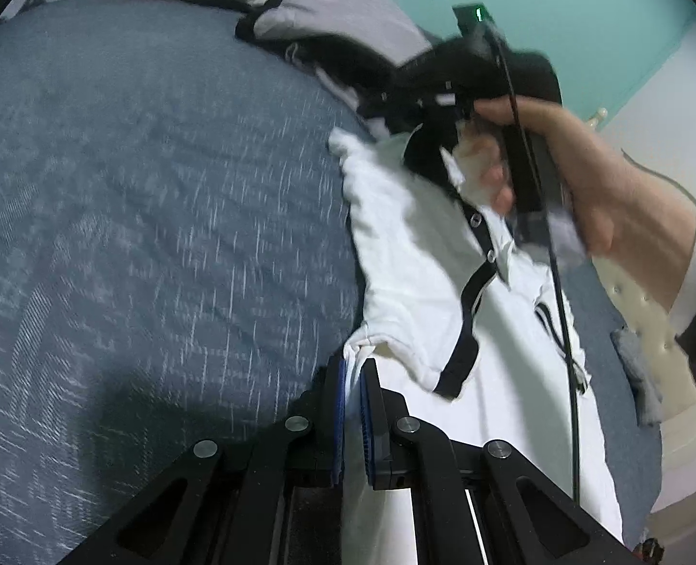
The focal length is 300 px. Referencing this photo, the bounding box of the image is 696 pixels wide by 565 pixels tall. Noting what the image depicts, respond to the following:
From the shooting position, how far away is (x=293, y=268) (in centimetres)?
16.5

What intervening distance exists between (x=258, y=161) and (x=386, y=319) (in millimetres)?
144

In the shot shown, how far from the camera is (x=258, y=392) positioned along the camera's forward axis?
120 mm

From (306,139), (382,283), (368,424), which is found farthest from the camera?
(306,139)

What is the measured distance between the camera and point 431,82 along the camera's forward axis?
0.182 metres

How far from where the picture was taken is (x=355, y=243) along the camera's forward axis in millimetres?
205

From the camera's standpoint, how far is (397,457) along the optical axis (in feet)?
0.219

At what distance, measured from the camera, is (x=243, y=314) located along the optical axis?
0.134m

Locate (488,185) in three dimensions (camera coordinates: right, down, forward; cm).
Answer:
(8.4, -5.9, 15.7)

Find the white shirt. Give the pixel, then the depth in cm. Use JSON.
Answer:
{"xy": [412, 266], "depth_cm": 19.2}

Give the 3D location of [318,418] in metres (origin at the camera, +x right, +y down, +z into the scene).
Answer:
(-0.009, 0.040, 0.081)

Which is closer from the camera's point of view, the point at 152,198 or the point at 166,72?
the point at 152,198

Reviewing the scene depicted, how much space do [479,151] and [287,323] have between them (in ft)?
0.503

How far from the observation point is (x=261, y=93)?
260 millimetres

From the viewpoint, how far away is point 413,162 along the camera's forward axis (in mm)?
285

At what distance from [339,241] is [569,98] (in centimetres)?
138.0
